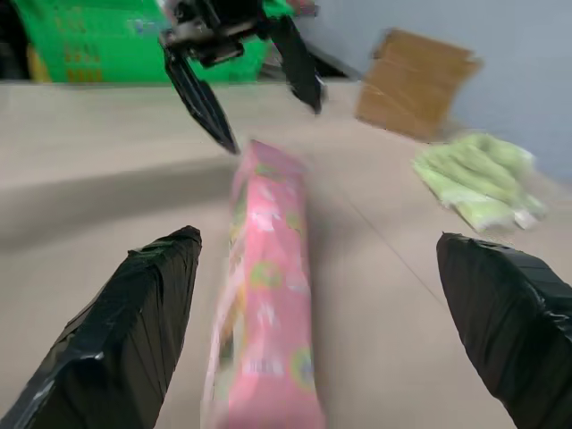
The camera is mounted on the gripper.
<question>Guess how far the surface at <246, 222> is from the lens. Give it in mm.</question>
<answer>270 mm</answer>
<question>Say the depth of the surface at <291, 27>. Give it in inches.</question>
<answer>10.1 in</answer>
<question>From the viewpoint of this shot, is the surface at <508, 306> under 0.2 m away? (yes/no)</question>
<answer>yes</answer>
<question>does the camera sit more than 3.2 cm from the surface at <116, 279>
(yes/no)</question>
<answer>yes</answer>
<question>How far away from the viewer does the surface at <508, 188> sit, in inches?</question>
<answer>16.9 in</answer>
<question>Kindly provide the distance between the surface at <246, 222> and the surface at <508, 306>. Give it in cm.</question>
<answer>21.5 cm</answer>
